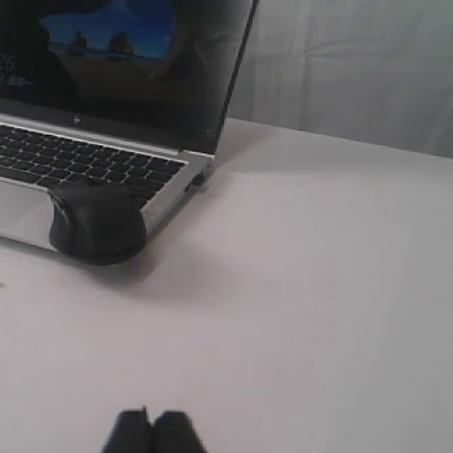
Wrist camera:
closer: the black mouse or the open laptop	the black mouse
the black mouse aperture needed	67 mm
